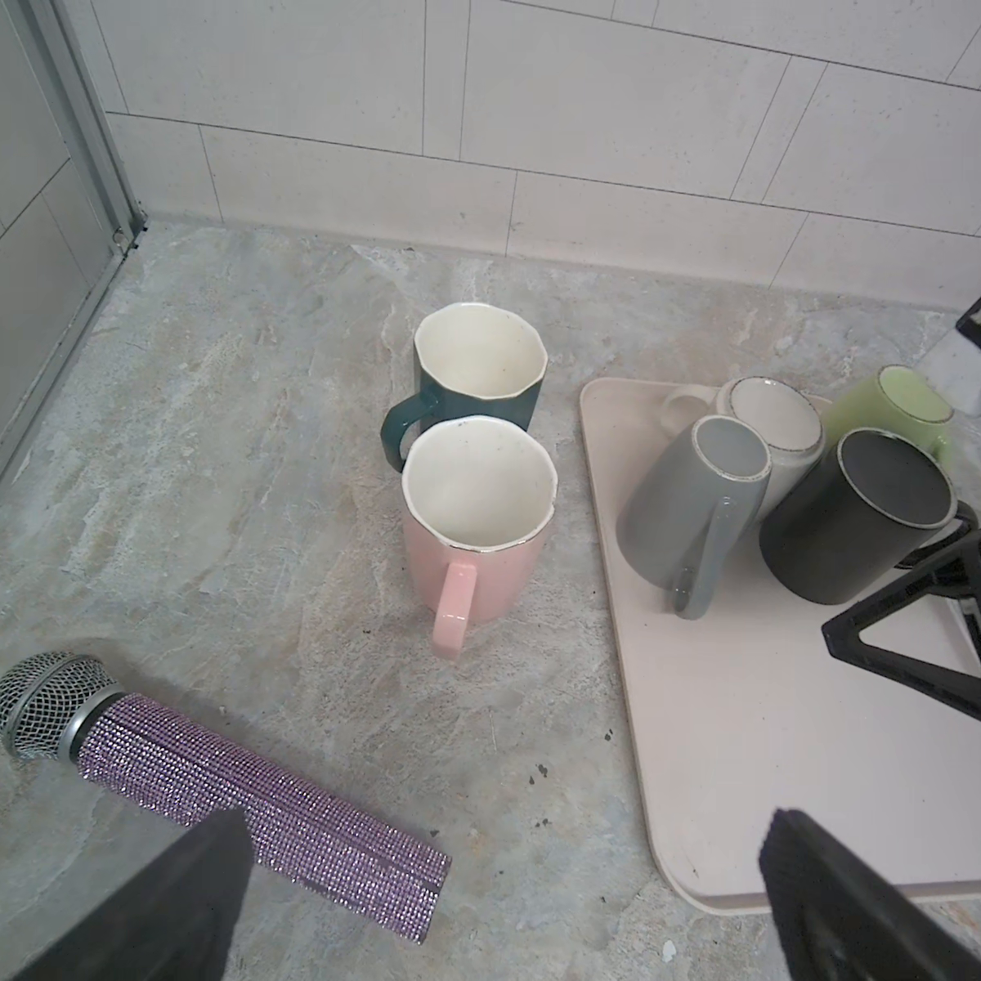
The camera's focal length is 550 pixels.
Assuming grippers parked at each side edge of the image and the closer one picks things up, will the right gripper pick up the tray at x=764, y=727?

yes

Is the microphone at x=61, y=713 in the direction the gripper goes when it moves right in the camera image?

no

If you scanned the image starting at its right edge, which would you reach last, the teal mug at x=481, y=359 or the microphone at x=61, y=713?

the microphone

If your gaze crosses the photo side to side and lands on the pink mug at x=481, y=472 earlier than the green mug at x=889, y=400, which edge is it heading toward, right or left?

right

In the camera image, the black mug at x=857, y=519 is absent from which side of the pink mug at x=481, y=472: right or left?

left

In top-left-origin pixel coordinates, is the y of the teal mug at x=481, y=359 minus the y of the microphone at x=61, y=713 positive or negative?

negative

